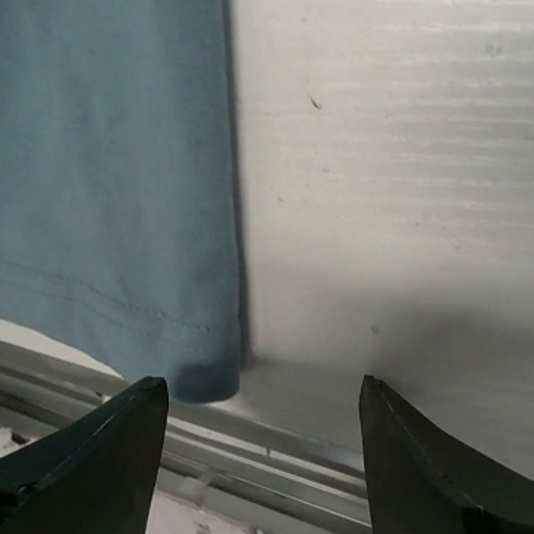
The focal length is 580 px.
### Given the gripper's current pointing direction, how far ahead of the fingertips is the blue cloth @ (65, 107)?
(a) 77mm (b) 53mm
(b) 53mm

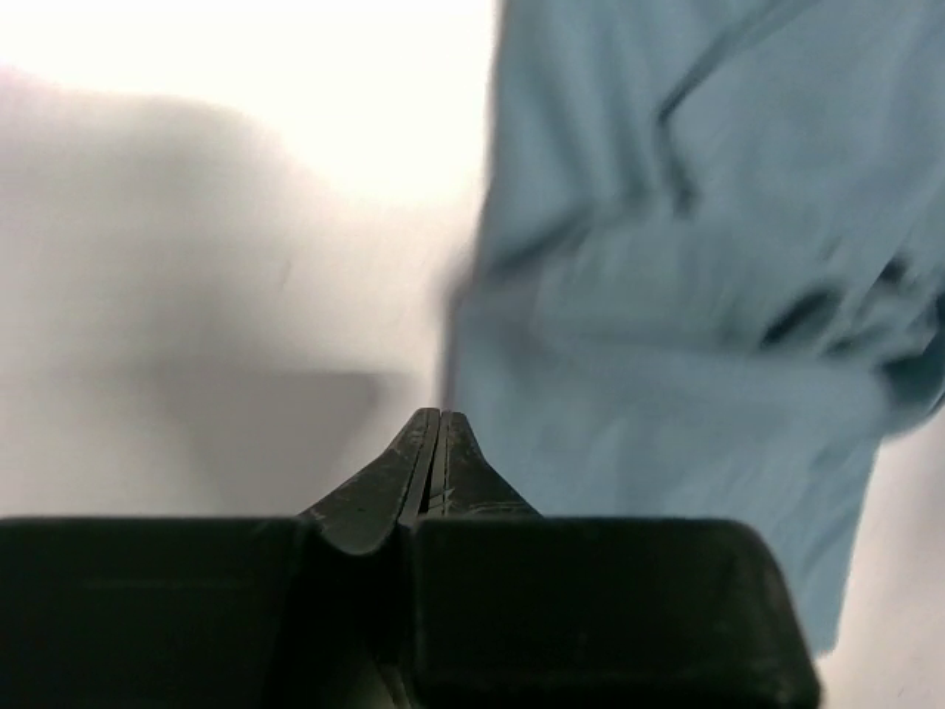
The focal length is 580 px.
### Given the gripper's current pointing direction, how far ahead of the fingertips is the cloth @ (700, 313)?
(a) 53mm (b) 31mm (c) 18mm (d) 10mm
(a) 53mm

